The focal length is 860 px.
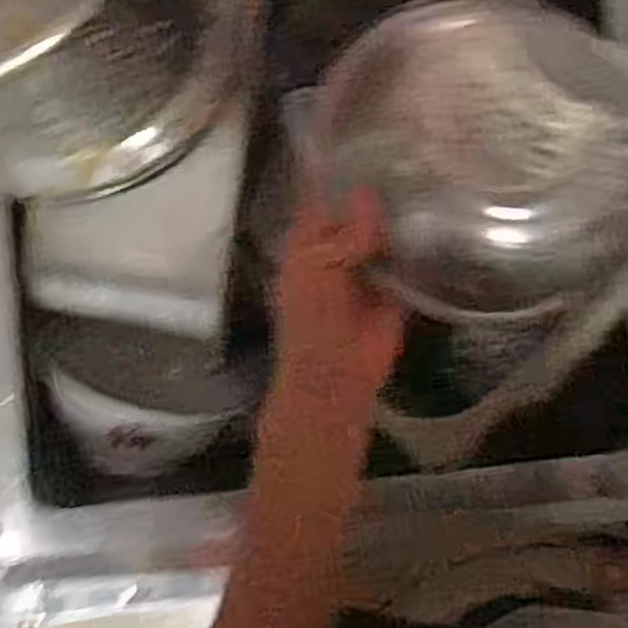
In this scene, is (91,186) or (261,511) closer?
(261,511)

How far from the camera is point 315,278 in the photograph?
1.457ft

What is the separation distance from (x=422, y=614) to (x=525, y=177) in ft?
0.79

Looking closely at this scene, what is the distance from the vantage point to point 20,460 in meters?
0.60

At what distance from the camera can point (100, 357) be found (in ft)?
2.11

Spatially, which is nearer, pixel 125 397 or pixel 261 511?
pixel 261 511

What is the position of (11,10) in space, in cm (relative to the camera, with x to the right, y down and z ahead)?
(-14.3, -14.4, 40.5)

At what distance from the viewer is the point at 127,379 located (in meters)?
0.65

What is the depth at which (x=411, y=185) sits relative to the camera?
43.9 cm

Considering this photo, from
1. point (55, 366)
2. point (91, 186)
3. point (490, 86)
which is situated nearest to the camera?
point (490, 86)

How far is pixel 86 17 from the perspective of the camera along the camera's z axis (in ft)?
1.34

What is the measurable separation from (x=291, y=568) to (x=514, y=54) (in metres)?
0.29

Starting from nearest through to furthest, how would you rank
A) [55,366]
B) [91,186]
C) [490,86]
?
[490,86], [91,186], [55,366]

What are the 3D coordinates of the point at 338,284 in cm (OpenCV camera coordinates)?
(1.3, -1.5, 44.4)

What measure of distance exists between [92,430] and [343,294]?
11.23 inches

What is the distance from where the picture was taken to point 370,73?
0.45 m

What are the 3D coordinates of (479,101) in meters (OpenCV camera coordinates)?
(0.082, -0.105, 0.422)

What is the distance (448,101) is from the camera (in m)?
0.43

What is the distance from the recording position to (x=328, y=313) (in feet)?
1.46

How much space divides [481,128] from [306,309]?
0.13 metres

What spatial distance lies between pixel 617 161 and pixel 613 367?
9.91 inches

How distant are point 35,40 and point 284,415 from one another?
0.22 meters
